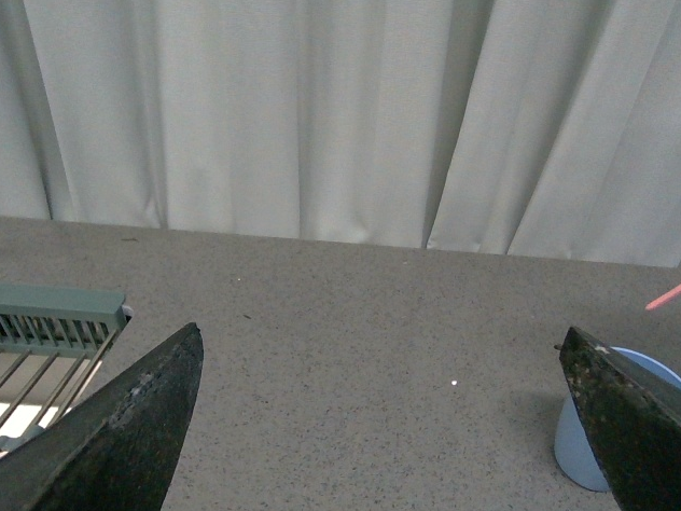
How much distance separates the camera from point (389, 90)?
54.5 centimetres

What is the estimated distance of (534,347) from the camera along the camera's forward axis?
50.2 cm

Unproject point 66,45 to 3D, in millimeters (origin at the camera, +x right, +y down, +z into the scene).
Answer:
(-338, -258, 527)

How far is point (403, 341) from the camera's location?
0.495 m

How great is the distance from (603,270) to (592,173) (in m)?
0.161

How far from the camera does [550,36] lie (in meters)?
0.514

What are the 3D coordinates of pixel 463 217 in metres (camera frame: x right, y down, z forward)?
(0.181, -0.056, 0.633)

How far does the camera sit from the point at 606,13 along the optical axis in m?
0.490

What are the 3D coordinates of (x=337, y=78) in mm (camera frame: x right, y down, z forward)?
(-3, -225, 547)

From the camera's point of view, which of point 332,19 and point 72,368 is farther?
point 332,19

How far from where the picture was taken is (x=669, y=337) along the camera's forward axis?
53.2cm

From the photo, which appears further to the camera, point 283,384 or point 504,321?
point 504,321

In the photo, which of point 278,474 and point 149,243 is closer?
point 278,474

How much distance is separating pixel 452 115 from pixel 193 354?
21.70 inches

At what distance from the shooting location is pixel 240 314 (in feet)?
1.691

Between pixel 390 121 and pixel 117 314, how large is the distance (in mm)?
408

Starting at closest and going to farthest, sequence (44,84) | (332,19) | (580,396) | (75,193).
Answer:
1. (580,396)
2. (332,19)
3. (44,84)
4. (75,193)

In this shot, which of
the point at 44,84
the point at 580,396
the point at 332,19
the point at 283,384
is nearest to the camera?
the point at 580,396

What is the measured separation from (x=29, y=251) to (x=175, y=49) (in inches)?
13.59

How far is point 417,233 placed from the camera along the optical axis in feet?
2.146

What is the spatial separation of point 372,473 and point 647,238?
0.558 meters

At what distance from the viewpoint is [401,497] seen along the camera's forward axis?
1.132 feet

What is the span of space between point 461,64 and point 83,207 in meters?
0.572
